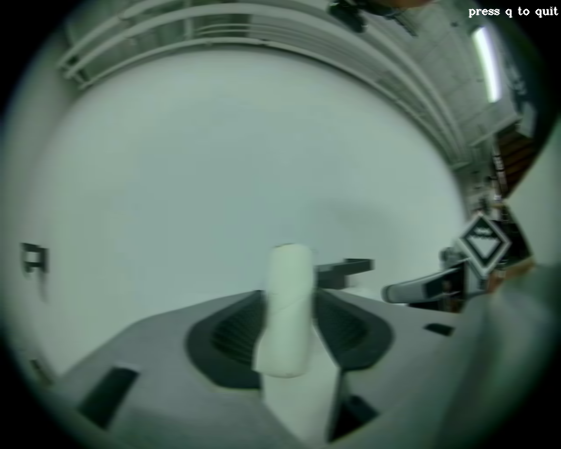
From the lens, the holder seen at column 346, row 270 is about 224 millimetres away.
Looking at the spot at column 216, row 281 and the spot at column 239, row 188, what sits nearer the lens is the spot at column 216, row 281.
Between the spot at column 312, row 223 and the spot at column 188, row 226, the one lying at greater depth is the spot at column 312, row 223.
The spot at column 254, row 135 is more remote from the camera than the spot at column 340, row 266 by 105 millimetres.
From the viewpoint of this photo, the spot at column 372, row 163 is 458 millimetres away.
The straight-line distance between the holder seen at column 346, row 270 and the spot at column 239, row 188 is 280 millimetres.
